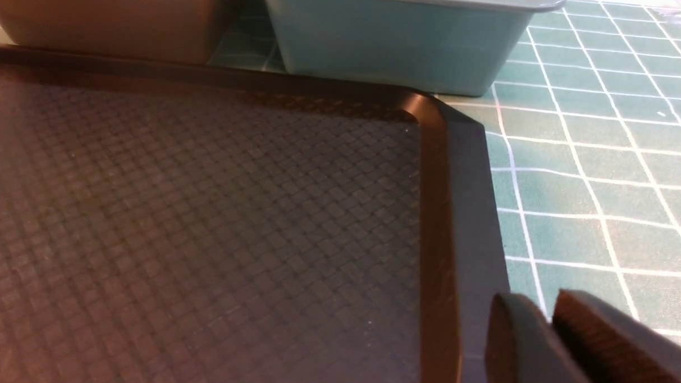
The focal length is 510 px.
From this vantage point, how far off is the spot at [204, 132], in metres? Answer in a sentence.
Looking through the camera, the spot at [204, 132] is about 0.35 m away.
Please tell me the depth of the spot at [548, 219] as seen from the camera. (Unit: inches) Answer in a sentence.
The range from the camera to the spot at [548, 219] is 12 in.
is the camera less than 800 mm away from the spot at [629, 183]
yes
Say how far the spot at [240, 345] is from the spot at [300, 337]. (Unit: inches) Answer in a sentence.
The distance of the spot at [240, 345] from the spot at [300, 337] is about 1 in.
